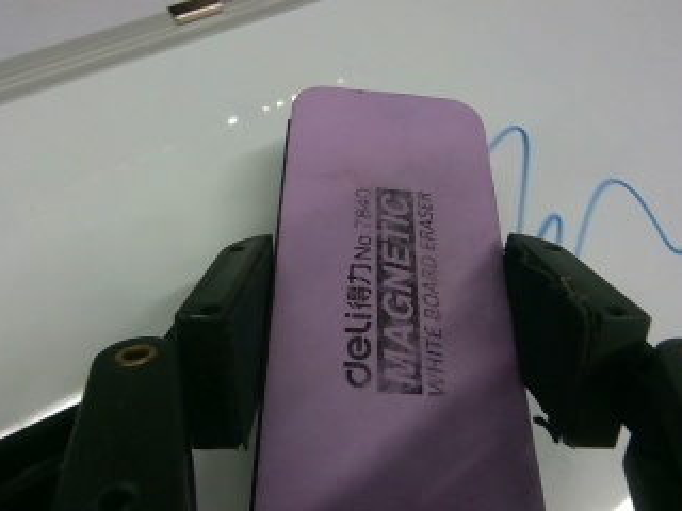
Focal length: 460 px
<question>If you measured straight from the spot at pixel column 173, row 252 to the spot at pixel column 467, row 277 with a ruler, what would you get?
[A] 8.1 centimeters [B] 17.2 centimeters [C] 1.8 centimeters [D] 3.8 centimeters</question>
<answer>A</answer>
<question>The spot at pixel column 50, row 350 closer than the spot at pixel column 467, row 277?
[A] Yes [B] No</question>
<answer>B</answer>
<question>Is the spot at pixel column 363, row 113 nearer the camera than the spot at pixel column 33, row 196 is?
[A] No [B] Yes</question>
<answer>B</answer>
